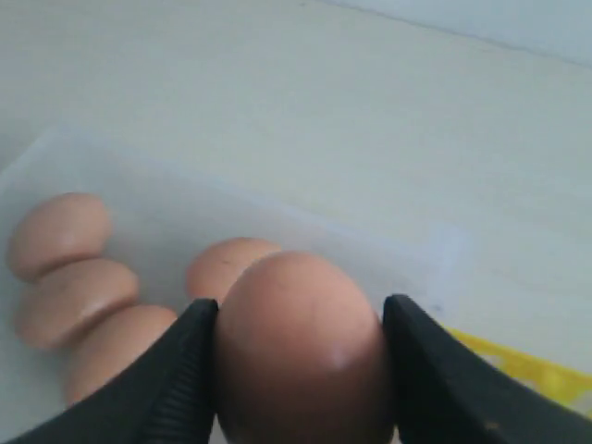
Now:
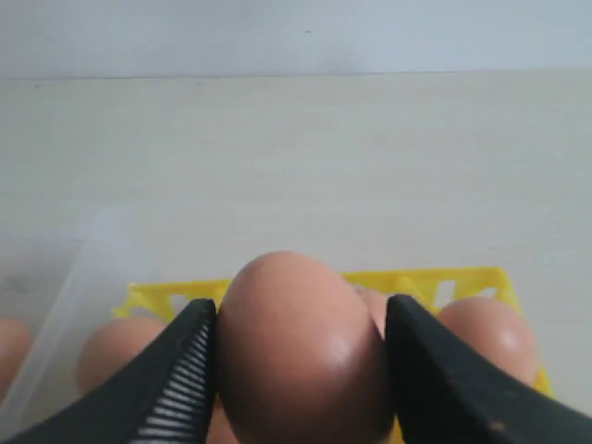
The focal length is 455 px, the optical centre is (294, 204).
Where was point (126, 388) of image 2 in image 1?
on the gripper
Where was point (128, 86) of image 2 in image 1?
[393, 37]
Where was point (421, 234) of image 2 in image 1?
out of view
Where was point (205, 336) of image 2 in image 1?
on the gripper
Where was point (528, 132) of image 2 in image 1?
out of view
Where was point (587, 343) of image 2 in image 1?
out of view
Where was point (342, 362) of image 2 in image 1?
moved
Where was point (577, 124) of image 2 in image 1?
out of view
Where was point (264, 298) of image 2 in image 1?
moved
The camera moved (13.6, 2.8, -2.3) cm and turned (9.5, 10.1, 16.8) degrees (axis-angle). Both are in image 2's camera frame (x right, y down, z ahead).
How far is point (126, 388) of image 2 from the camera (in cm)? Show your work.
Same point in image 1: it moves with the camera, so can't triangulate
Depth by eye ≈ 7.7 cm
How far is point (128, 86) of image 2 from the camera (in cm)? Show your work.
Same point in image 1: (393, 37)
Lens distortion: small
With the camera's turn undone = (393, 37) rotated by (-9.5, -10.1, -16.8) degrees = (271, 111)
Disparity in x = 271 − 128 = 143 px
Pixels from centre = 271 − 294 = -23 px
Depth = (focal length × move right − pixels from centre × move ahead) ÷ disparity = (455 × 13.6 − (-23) × (-2.3)) ÷ 143 = (6188 − 52.9) ÷ 143 = 6135.1 ÷ 143 = 42.9 cm
